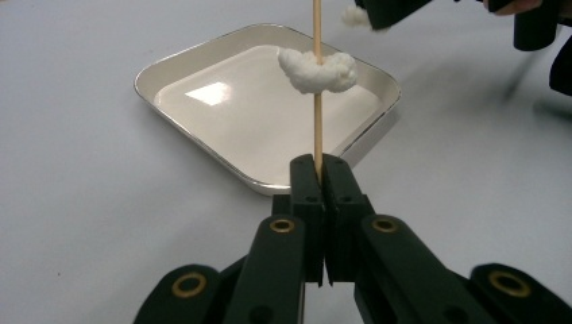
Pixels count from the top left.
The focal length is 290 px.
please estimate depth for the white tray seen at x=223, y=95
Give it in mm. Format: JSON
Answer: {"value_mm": 221}
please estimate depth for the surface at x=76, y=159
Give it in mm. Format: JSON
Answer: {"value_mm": 171}
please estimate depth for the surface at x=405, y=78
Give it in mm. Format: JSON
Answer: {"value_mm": 264}
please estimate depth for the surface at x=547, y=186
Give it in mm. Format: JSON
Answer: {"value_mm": 188}
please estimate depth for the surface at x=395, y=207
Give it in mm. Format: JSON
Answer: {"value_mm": 168}
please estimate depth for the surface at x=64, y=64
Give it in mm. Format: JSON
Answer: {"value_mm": 234}
